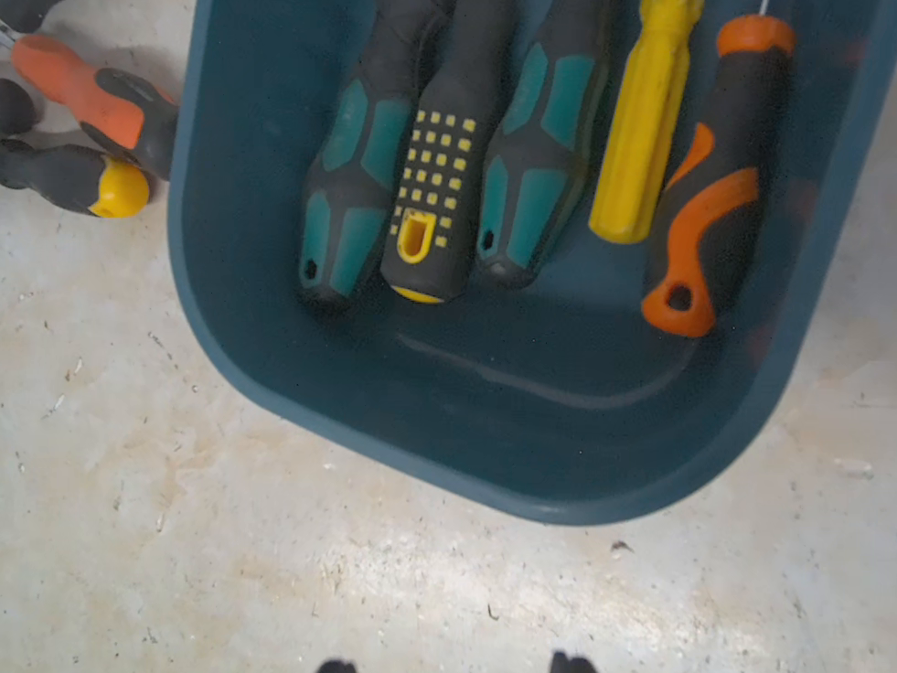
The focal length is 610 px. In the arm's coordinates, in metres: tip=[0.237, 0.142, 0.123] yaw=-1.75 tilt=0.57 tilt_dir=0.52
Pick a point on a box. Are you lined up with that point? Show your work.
Box: pixel (208, 165)
Going straight down, the gripper lands at: (593, 469)
Error right in the image: about -0.102 m
Error up in the image: about 0.087 m
Image right, in the arm's axes = (cos(yaw), sin(yaw)) = (cos(-1.75), sin(-1.75)) = (-0.178, -0.984)
Image up, in the arm's axes = (-sin(yaw), cos(yaw)) = (0.984, -0.178)
Move = error right * image right + error up * image up = -0.102 * (-0.178, -0.984) + 0.087 * (0.984, -0.178) = (0.104, 0.085) m
Goal = tip + move = (0.237, 0.142) + (0.104, 0.085) = (0.341, 0.227) m
Length of the move = sqrt(0.104^2 + 0.085^2) = 0.134 m
Lined up (within 0.02 m)? 0.134 >= 0.02, so no
